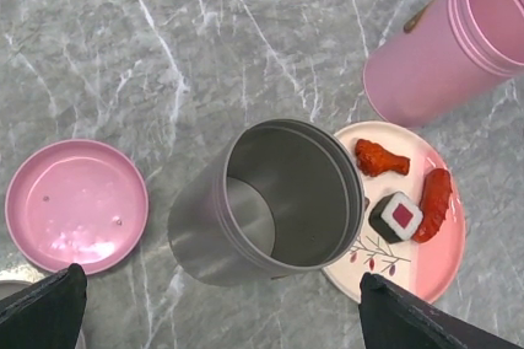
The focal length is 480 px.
Please report the distance between the fingertips and the steel container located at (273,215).
Answer:
324 mm
